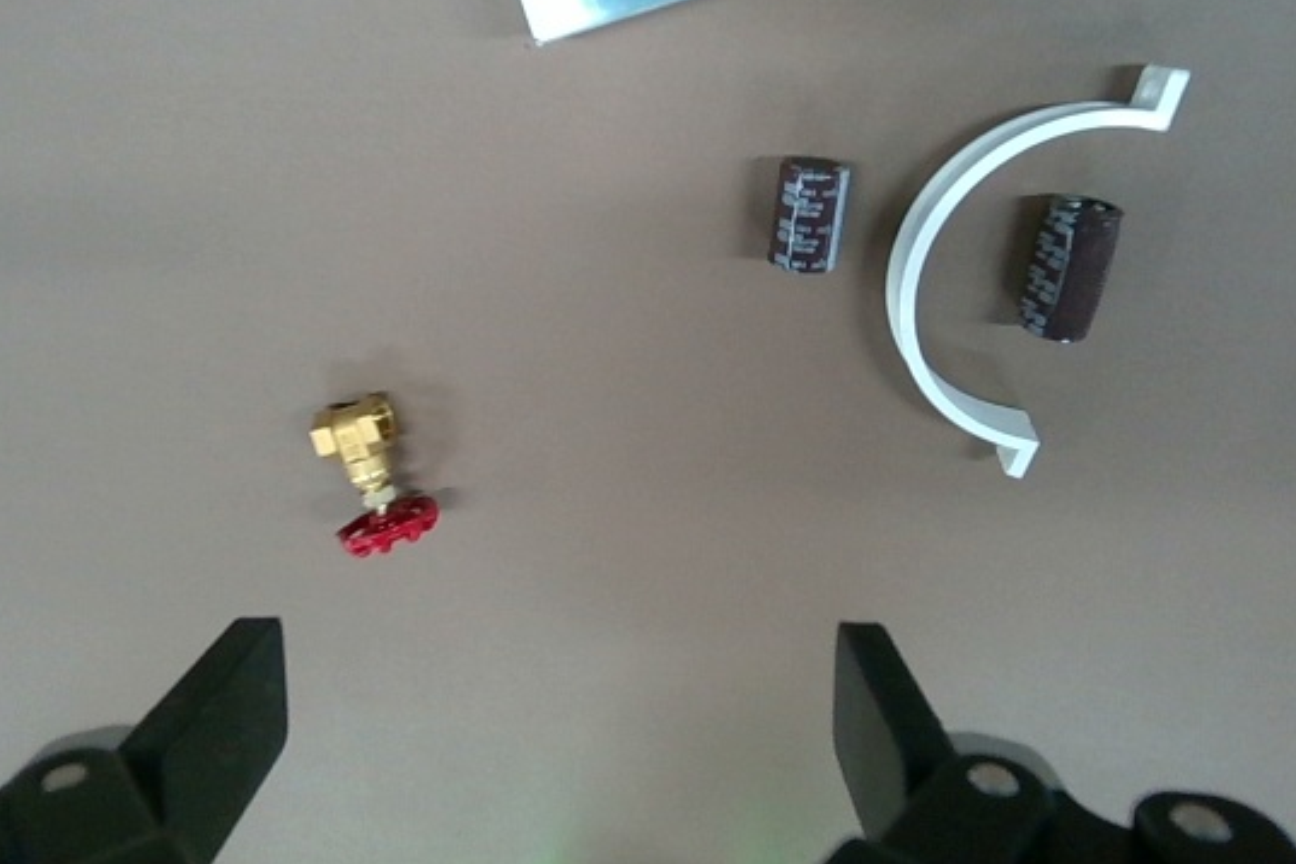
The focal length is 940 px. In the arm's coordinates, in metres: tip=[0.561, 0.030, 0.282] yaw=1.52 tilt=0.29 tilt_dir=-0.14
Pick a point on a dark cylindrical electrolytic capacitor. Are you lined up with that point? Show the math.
Dark cylindrical electrolytic capacitor: pixel (812, 187)
Going straight down, the gripper lands at: (609, 219)
Gap right in the picture ~ 0.087 m
Gap up in the picture ~ 0.021 m
Picture right, in the arm's axes = (cos(yaw), sin(yaw)) = (cos(1.52), sin(1.52)) = (0.051, 0.999)
Picture up, in the arm's axes = (-sin(yaw), cos(yaw)) = (-0.999, 0.051)
Move = gap right * picture right + gap up * picture up = 0.087 * (0.051, 0.999) + 0.021 * (-0.999, 0.051) = (-0.017, 0.088) m
Target = tip + move = (0.561, 0.030) + (-0.017, 0.088) = (0.544, 0.118) m
Length of the move = sqrt((-0.017)**2 + 0.088**2) = 0.090 m
Lined up (within 0.02 m)? 0.090 >= 0.02, so no
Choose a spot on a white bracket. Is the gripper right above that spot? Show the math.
White bracket: pixel (993, 423)
Going straight down, the gripper lands at: (609, 219)
Gap right in the picture ~ 0.182 m
Gap up in the picture ~ -0.097 m
Picture right, in the arm's axes = (cos(yaw), sin(yaw)) = (cos(1.52), sin(1.52)) = (0.051, 0.999)
Picture up, in the arm's axes = (-sin(yaw), cos(yaw)) = (-0.999, 0.051)
Move = gap right * picture right + gap up * picture up = 0.182 * (0.051, 0.999) + (-0.097) * (-0.999, 0.051) = (0.106, 0.177) m
Target = tip + move = (0.561, 0.030) + (0.106, 0.177) = (0.667, 0.207) m
Length of the move = sqrt(0.106**2 + 0.177**2) = 0.206 m
Lined up (within 0.02 m)? 0.206 >= 0.02, so no
